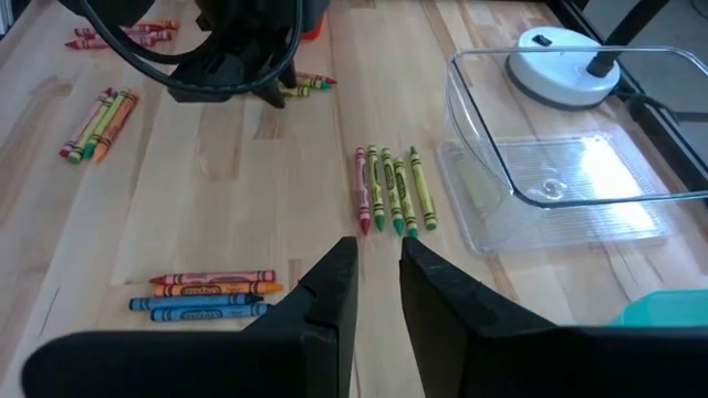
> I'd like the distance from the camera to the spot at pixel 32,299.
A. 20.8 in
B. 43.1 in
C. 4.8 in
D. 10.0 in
D.
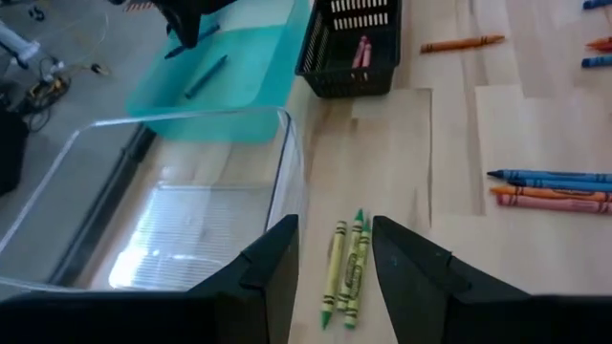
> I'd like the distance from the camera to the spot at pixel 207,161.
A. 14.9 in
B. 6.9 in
A.
